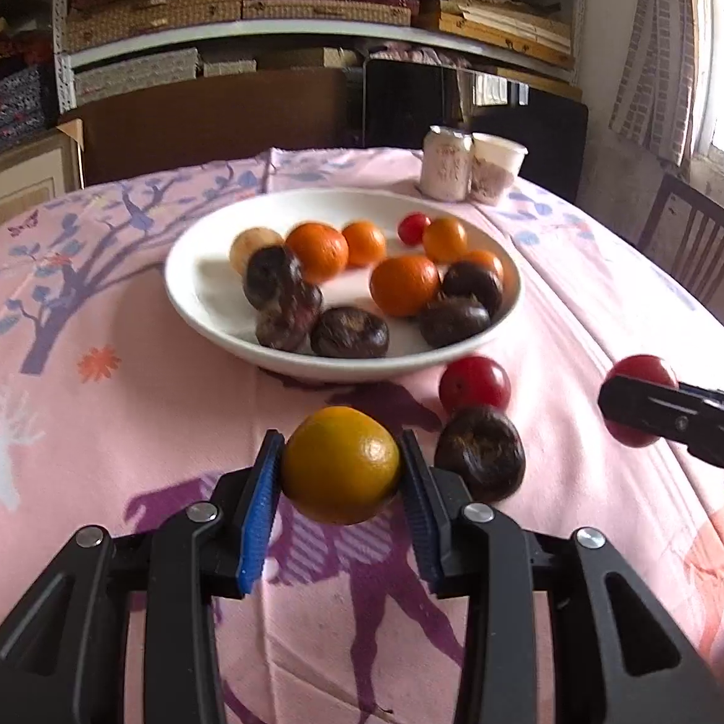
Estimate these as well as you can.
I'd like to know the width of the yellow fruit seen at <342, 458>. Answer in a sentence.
To fit around the yellow fruit seen at <342, 458>, the fingers should spread 3.3 centimeters.

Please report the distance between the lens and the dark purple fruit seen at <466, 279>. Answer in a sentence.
From the viewpoint of this photo, the dark purple fruit seen at <466, 279> is 22.0 centimeters away.

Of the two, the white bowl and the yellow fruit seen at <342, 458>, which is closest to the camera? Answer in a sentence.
Of the white bowl and the yellow fruit seen at <342, 458>, the one in front from the camera's view is the yellow fruit.

